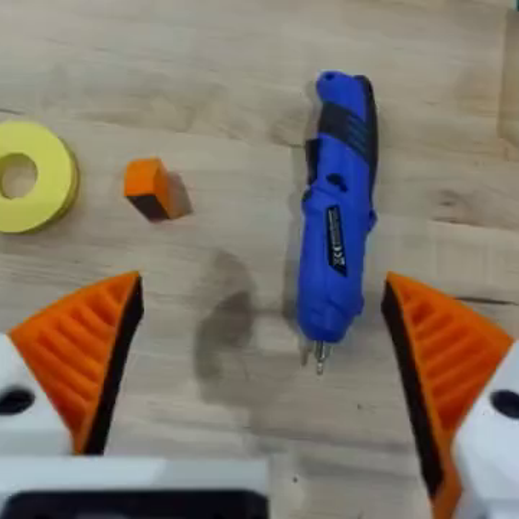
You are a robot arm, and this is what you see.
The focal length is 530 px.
To grasp the blue screwdriver @ (339,216), what opening width is needed? Tell me briefly.

Approximately 5.1 centimetres.

How far is the blue screwdriver @ (339,216) from me, looking through this camera? Tell me briefly.

Maybe 38.0 centimetres.

Need the blue screwdriver @ (339,216)'s length. Tell me briefly.

Around 20.5 centimetres, longest side.

